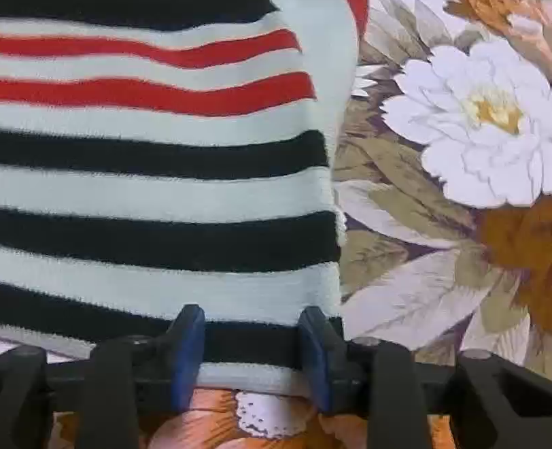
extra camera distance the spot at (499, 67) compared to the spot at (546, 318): 10.3cm
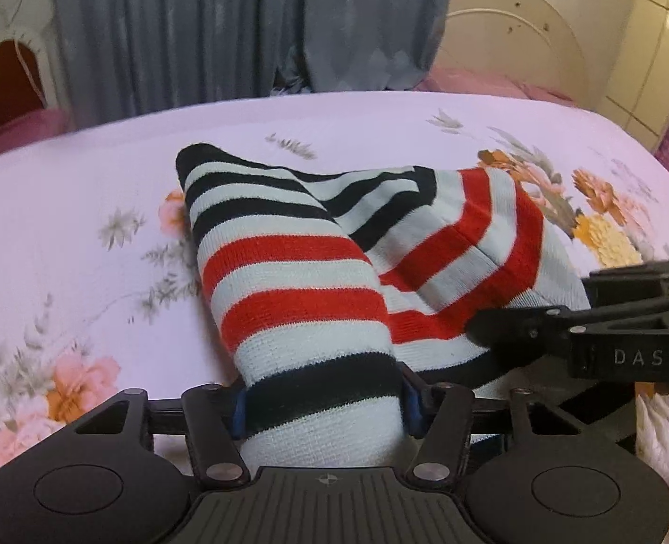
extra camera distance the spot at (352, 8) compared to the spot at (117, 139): 77.9cm
